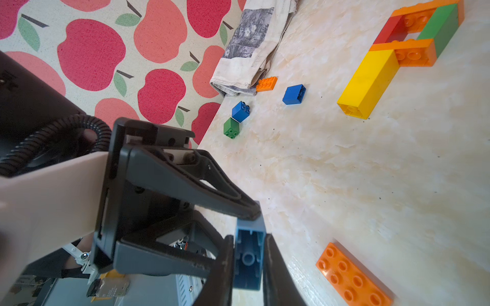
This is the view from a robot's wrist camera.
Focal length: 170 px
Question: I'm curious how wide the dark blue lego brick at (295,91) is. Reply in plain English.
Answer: 0.037 m or so.

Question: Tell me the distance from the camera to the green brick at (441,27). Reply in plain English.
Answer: The green brick at (441,27) sits about 0.185 m away.

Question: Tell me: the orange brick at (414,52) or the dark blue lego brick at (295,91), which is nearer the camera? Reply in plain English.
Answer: the orange brick

